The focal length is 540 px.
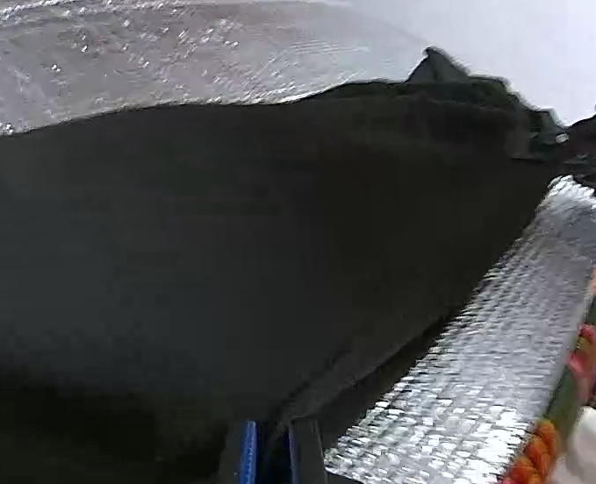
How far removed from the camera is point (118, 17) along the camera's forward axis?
35.7 centimetres

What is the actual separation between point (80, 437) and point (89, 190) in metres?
0.092

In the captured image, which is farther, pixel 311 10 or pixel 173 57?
pixel 311 10

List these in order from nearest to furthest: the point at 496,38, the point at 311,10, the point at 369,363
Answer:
the point at 369,363 < the point at 311,10 < the point at 496,38

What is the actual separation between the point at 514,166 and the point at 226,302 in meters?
0.217

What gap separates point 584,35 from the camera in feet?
2.991

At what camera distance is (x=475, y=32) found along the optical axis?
3.532 ft

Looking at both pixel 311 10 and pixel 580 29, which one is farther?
pixel 580 29

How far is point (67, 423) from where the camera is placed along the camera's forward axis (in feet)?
0.342

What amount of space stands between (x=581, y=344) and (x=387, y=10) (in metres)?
1.165

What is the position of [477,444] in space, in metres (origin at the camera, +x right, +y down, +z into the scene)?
(0.057, 0.062, 0.153)

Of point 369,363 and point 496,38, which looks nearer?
point 369,363

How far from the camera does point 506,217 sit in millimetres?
258

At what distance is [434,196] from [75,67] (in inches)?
8.14

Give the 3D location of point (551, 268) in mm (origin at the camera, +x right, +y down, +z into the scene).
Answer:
(127, 11, 248)

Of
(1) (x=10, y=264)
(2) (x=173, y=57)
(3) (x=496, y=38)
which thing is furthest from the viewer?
(3) (x=496, y=38)

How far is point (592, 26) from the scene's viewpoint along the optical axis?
89.2cm

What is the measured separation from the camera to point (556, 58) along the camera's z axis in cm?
97.1

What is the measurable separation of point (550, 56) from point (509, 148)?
85.7 cm

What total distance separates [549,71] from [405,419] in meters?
1.051

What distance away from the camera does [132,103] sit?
257 mm

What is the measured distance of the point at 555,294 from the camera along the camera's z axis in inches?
9.07

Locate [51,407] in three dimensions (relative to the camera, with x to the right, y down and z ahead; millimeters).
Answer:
(-54, 35, 105)
